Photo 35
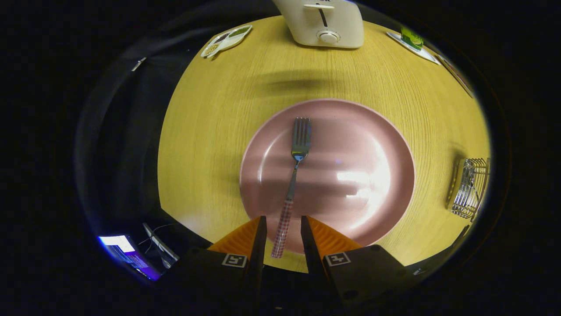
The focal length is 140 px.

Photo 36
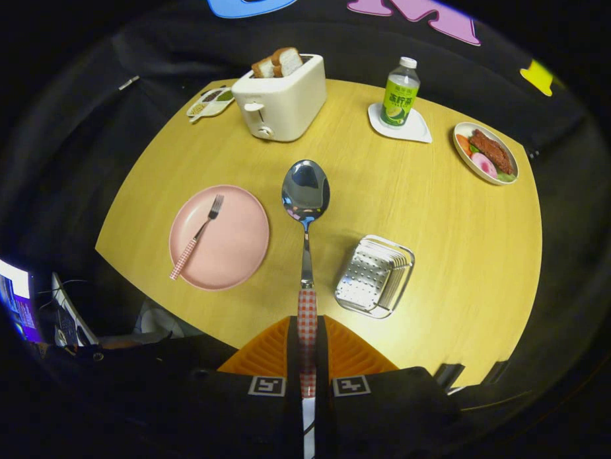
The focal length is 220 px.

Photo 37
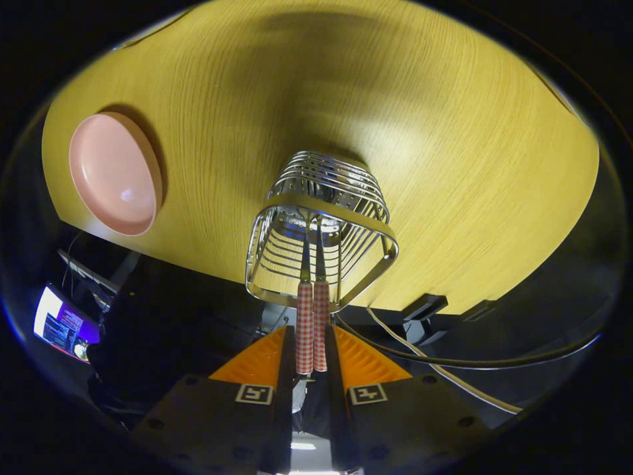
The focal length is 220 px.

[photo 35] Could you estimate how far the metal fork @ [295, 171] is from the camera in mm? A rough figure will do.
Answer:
The depth is 177 mm.
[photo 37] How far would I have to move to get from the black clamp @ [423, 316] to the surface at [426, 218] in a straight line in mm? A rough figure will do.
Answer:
About 243 mm, straight-line.
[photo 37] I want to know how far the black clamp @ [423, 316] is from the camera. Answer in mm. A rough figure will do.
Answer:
Roughly 335 mm.
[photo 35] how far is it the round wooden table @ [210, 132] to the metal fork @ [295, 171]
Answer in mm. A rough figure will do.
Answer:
Just about 174 mm.
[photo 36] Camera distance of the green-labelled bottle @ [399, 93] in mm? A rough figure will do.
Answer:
Somewhere near 302 mm.
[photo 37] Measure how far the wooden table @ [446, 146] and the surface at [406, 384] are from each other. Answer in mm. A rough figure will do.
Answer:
About 194 mm.
